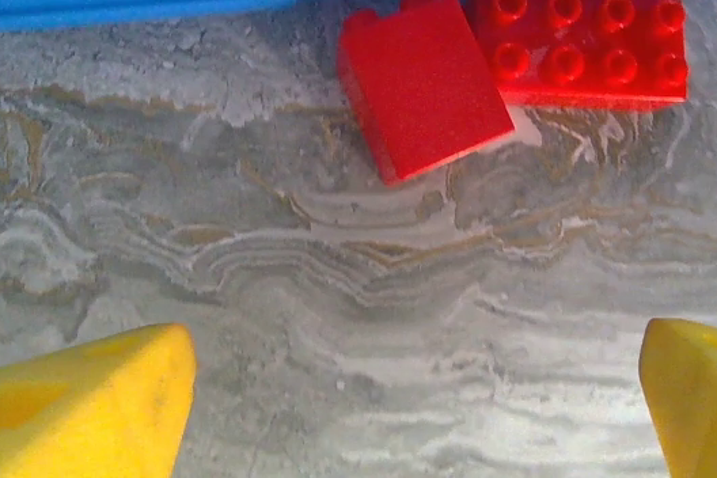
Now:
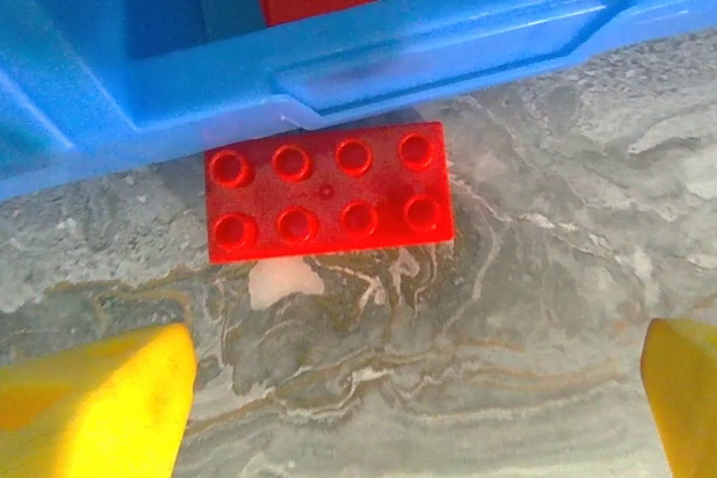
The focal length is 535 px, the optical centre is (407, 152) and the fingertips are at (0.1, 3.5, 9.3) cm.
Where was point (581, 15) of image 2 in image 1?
out of view
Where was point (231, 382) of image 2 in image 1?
[453, 216]
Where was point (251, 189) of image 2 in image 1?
[527, 26]
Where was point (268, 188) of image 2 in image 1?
[543, 26]
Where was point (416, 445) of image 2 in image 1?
[612, 288]
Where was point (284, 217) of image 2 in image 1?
[559, 54]
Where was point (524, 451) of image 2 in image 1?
[699, 300]
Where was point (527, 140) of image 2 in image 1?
[715, 38]
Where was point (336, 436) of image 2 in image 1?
[544, 274]
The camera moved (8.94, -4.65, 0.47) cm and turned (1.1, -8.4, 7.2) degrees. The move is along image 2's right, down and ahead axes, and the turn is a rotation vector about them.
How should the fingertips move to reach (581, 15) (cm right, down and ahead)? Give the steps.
Same point in image 1: out of view, so can't triangulate
Estimated depth ≈ 11.0 cm
Right of the camera = (x - centre x) · depth / focal length = (581 - 407) · 11.0 / 535 = 3.6 cm
Down from the camera = (y - centre y) · depth / focal length = (15 - 152) · 11.0 / 535 = -2.8 cm
From the fingertips = (right, down, depth) - fingertips = (3.6, -2.8, 11.0) - (0.1, 3.5, 9.3) = (3.5, -6.3, 1.7) cm
Is that point where the fingertips would close? no
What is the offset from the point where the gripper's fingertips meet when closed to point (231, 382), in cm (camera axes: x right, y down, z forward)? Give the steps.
Same point in image 1: (453, 216)
Lens distortion: small
Without the rotation = (453, 216) rotated by (-1.1, 8.4, -7.2) degrees = (542, 217)
Disparity in x = 542 - 231 = 311 px
Pixels from centre = 542 - 407 = 135 px
Depth = (focal length · move right - pixels from centre · move ahead) / disparity = (535 · 8.94 - 135 · 0.47) / 311 = (4782.9 - 63.45) / 311 = 4719.45 / 311 = 15.2 cm
Right of the camera = (x - centre x) · depth / focal length = (231 - 407) · 15.2 / 535 = -5.0 cm
Down from the camera = (y - centre y) · depth / focal length = (382 - 152) · 15.2 / 535 = 6.5 cm
From the fingertips = (right, down, depth) - fingertips = (-5.0, 6.5, 15.2) - (0.1, 3.5, 9.3) = (-5.1, 3.0, 5.9) cm
Is that point where the fingertips would close? no
